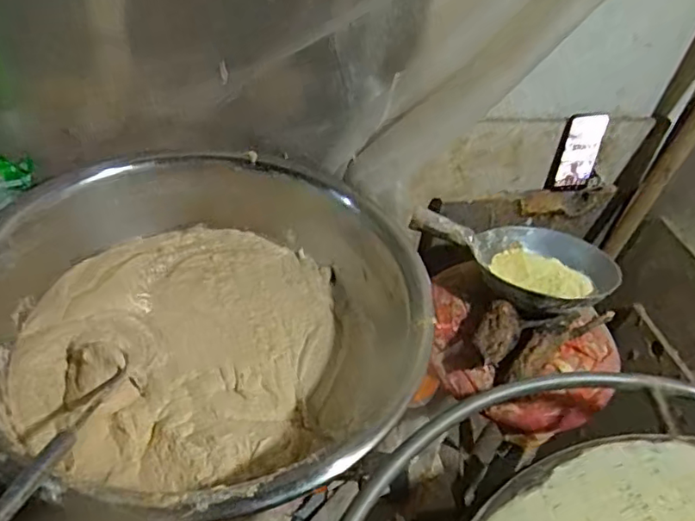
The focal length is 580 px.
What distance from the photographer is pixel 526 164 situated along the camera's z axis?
1124 millimetres

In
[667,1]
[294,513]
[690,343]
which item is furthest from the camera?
[690,343]

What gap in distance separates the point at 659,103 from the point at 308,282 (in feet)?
2.513

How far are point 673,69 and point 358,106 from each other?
2.031 feet

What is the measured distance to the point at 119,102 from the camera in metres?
0.906

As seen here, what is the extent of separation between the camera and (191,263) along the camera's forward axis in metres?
0.932

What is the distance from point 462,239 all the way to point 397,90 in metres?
0.257

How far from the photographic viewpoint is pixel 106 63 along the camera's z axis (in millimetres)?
879

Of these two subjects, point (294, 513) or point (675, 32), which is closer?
point (294, 513)

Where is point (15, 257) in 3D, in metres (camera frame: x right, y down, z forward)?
(-0.452, -0.005, 0.785)

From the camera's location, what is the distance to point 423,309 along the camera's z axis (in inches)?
29.32

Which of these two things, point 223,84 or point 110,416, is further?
point 223,84

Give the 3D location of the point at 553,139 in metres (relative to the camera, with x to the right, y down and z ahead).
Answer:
(0.388, -0.229, 1.092)

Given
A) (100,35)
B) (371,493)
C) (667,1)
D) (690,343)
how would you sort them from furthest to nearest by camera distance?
1. (690,343)
2. (667,1)
3. (100,35)
4. (371,493)

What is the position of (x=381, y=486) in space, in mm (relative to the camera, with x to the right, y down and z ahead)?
(33, 224, 575)

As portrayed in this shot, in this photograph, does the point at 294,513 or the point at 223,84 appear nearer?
the point at 294,513

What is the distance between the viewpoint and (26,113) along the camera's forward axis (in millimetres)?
891

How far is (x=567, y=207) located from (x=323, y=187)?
20.82 inches

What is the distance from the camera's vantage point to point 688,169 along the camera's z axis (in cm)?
115.1

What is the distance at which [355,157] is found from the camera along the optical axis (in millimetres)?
942

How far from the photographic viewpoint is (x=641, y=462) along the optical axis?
597 mm

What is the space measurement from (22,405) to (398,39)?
0.714 metres

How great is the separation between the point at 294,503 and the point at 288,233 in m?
0.446
